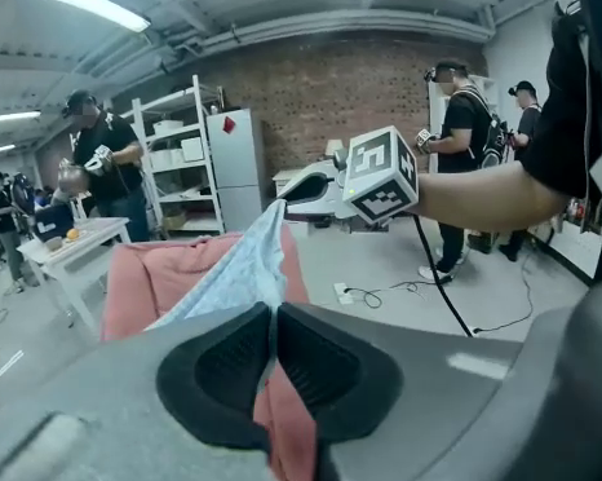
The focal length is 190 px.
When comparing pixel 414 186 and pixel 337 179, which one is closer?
pixel 414 186

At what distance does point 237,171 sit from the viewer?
2004 mm

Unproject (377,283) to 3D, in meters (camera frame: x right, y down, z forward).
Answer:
(0.629, 0.362, 1.606)

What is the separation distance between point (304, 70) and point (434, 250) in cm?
258.0

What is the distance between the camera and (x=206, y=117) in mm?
1718

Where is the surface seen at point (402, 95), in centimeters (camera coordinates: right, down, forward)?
(138.1, -176.9, 198.7)

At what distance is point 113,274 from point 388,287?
5.615 feet

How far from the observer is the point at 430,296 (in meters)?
1.42

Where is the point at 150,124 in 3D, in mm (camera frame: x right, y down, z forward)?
(-2101, -1585, 1931)

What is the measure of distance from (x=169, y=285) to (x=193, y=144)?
1.98 m

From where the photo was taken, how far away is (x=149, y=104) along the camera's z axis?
5.103 ft

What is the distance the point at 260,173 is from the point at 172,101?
144.1 cm

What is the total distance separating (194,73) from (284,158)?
1856mm

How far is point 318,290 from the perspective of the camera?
1.58 m

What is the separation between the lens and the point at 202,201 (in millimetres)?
2547

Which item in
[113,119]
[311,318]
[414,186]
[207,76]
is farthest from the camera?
[207,76]

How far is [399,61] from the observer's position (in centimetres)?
176.7

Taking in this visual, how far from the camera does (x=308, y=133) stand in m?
2.31

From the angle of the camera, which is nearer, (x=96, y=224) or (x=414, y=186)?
(x=414, y=186)

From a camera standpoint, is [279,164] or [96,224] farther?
[279,164]

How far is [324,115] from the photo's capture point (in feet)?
7.16

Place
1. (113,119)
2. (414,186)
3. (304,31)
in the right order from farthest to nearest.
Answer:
(304,31) > (113,119) > (414,186)

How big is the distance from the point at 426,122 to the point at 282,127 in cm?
195.4
